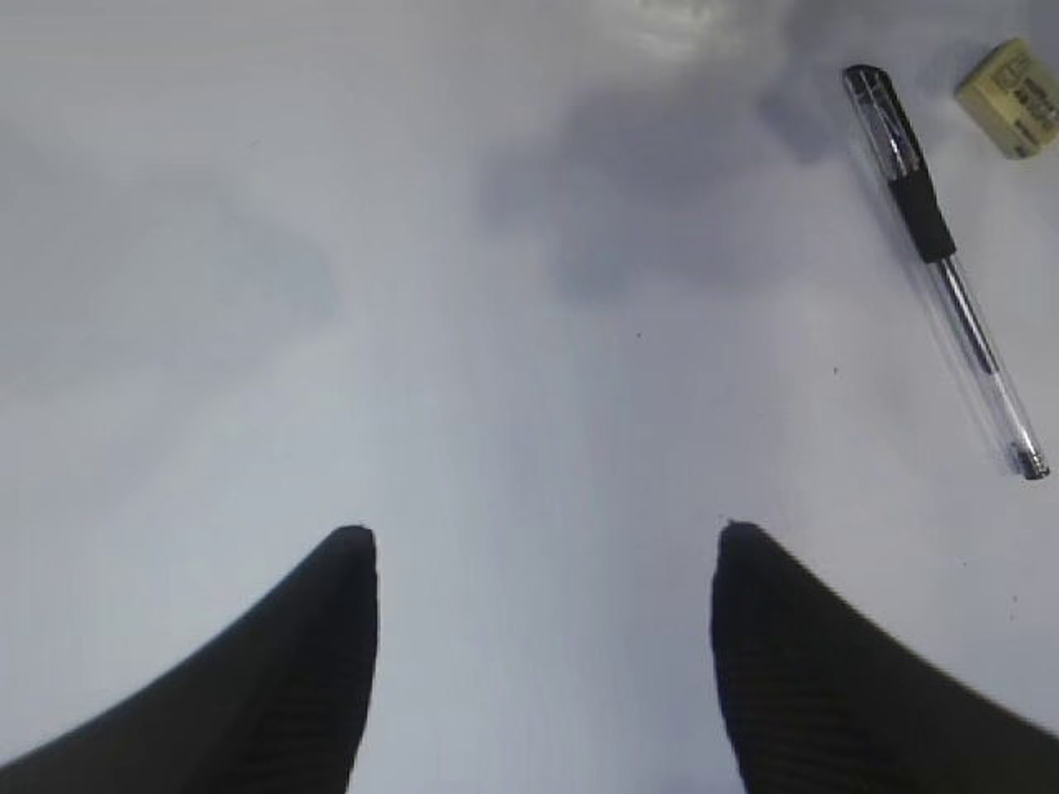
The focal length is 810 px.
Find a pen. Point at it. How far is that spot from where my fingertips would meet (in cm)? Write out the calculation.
Where the fingertips would meet: at (544, 584), depth ≈ 12.0 cm
Pen: at (899, 156), depth ≈ 26.3 cm
Forward = object depth - fingertip depth = 26.3 - 12.0 = 14.3 cm
Right of the fingertips ≈ 11.6 cm
Down from the fingertips ≈ -10.0 cm
Distance = √(forward² + right² + down²) = √(14.3² + 11.6² + (-10.0)²) = 21.0 cm
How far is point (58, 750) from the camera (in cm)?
6.7
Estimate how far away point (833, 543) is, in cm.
27.7
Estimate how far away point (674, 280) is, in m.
0.265
